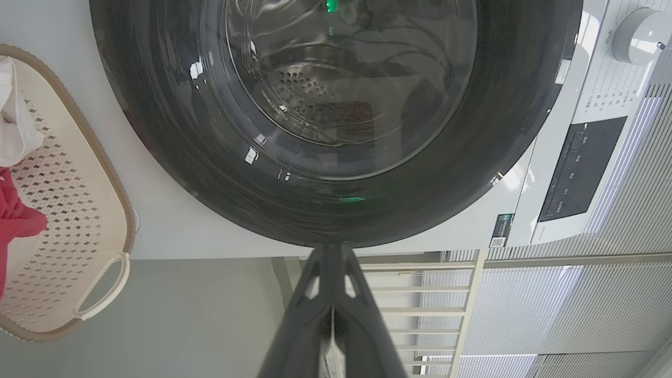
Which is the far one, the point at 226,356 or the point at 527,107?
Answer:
the point at 226,356
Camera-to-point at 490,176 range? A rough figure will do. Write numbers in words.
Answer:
thirty-nine centimetres
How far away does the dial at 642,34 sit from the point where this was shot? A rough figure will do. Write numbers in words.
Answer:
thirty-four centimetres
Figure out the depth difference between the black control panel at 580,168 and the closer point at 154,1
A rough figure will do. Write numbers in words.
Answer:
thirteen centimetres
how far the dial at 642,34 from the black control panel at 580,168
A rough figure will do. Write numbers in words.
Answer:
seventeen centimetres
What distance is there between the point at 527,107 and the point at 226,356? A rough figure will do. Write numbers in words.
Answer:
one hundred ten centimetres
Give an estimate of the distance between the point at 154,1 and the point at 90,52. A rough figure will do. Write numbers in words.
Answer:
twelve centimetres
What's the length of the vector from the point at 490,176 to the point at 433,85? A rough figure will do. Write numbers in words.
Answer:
thirteen centimetres
